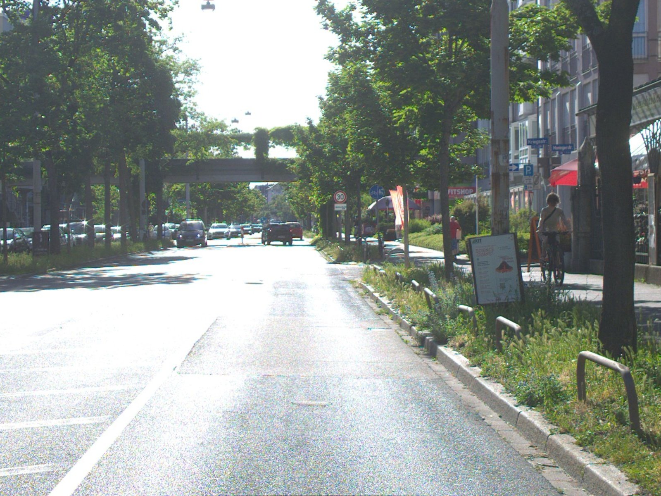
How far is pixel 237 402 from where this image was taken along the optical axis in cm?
1250

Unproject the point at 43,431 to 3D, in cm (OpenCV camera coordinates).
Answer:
(-212, 135, 1044)

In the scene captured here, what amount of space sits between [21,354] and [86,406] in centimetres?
443

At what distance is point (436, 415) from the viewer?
468 inches

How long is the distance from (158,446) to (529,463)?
8.43 ft

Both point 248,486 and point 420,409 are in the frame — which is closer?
point 248,486

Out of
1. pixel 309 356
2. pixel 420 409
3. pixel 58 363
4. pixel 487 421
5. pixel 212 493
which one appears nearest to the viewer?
pixel 212 493

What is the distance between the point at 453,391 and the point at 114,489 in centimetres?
593

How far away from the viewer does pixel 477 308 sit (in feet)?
67.5

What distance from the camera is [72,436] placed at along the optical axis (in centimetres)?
1021

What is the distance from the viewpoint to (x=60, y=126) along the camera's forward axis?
48.7 meters

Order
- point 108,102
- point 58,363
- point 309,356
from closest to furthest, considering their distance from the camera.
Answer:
point 58,363 → point 309,356 → point 108,102

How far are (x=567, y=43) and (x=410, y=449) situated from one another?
50.9 feet

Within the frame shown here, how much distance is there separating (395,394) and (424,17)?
40.5 feet

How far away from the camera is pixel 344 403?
1250cm

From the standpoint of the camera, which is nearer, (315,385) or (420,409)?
(420,409)

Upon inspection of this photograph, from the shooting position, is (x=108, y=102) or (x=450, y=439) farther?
(x=108, y=102)

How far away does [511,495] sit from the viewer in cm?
818

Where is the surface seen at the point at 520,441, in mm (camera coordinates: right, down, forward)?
(1397, 1410, 10449)

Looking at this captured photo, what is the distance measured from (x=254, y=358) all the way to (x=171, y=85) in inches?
2264

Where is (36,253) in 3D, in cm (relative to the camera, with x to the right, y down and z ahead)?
(-1082, 21, 5182)

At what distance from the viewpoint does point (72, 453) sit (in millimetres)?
9438

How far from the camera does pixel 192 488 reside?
27.3ft
